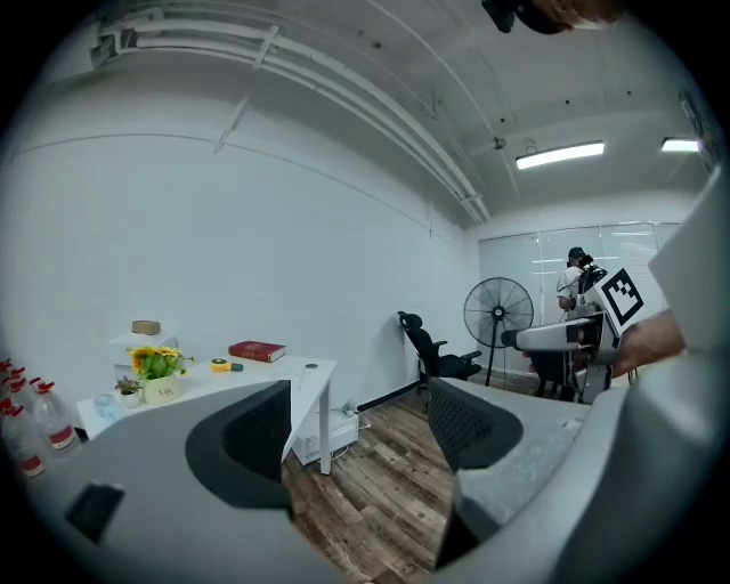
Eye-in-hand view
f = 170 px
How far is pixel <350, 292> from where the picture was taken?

roughly 5.0 ft

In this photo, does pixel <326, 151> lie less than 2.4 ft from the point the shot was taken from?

no

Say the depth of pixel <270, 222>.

roughly 3.6 ft

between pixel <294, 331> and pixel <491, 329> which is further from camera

pixel <491, 329>

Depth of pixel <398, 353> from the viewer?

roughly 6.3 ft

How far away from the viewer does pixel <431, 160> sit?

roughly 5.6 ft

